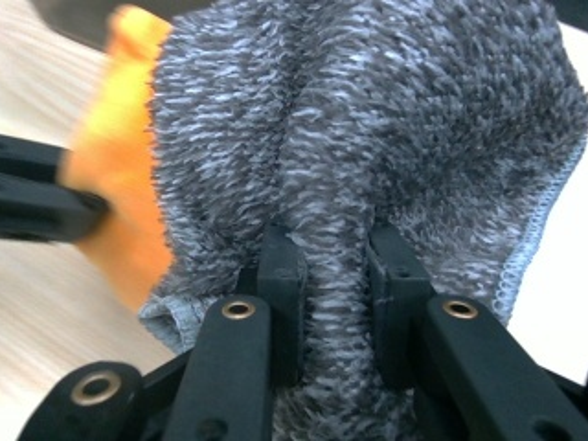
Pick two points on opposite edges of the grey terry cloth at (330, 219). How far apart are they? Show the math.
Physical size ≈ 10.1 cm
Edge pixels: (166, 219), (544, 219)
Apparent size = 544 − 166 = 378 px
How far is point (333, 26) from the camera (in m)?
0.086
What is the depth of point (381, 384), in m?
0.080
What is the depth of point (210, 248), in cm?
9.2
